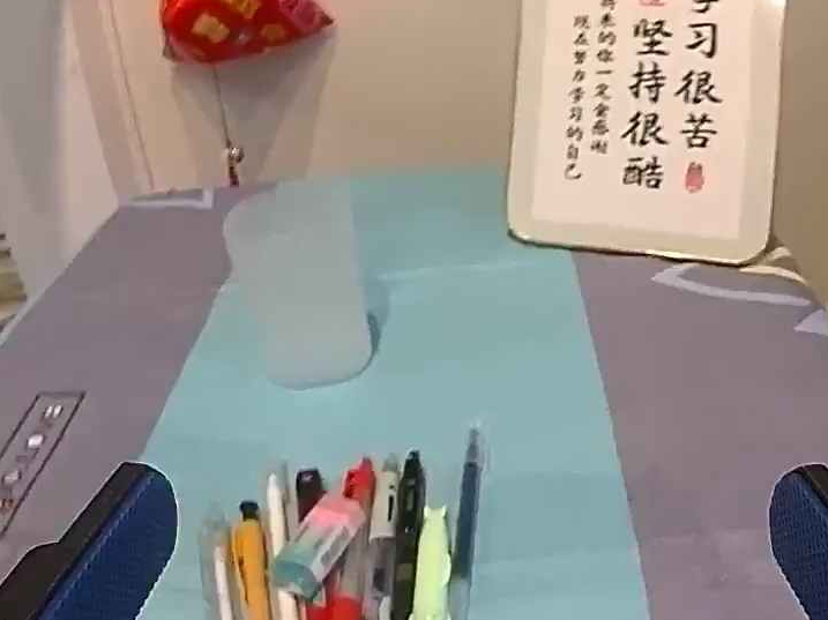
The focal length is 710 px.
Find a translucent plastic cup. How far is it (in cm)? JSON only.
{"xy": [304, 283], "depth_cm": 36.5}
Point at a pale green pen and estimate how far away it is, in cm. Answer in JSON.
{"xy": [431, 572], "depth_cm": 26.8}
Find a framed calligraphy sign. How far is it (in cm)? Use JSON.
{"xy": [648, 89], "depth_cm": 47.8}
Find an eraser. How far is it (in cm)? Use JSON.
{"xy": [321, 545], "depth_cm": 27.1}
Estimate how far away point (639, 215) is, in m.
0.49
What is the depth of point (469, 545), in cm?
29.1
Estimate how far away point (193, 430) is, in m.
0.37
